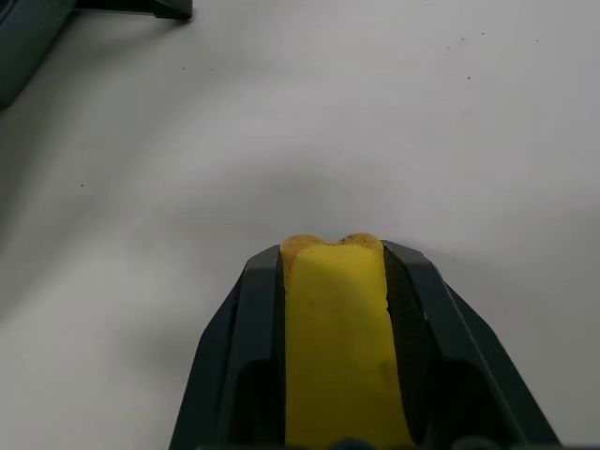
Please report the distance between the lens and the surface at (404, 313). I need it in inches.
About 3.0 inches

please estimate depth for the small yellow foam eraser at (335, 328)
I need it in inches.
About 3.4 inches

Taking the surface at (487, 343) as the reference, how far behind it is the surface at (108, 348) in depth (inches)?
About 1.9 inches

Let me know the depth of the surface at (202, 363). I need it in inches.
About 2.5 inches

